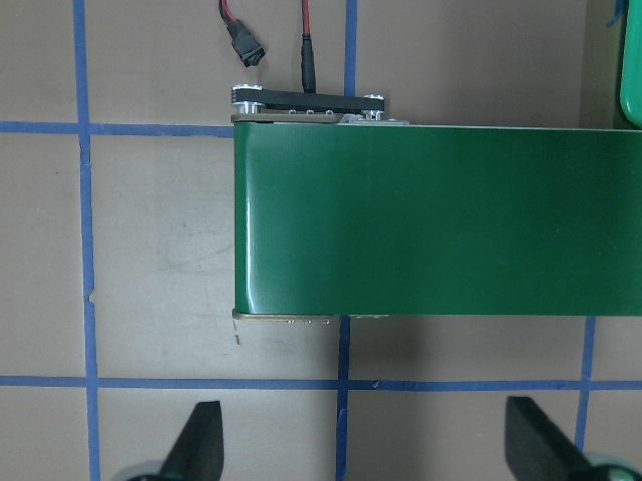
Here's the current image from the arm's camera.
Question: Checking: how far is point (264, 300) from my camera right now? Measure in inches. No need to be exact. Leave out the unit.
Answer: 14

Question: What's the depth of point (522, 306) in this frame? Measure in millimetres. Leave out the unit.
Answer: 375

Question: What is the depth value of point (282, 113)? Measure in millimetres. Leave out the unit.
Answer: 384

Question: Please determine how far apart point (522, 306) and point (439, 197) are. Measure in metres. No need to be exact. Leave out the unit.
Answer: 0.11

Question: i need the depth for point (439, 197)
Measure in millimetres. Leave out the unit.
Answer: 365

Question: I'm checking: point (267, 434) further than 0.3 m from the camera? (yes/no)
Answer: Yes

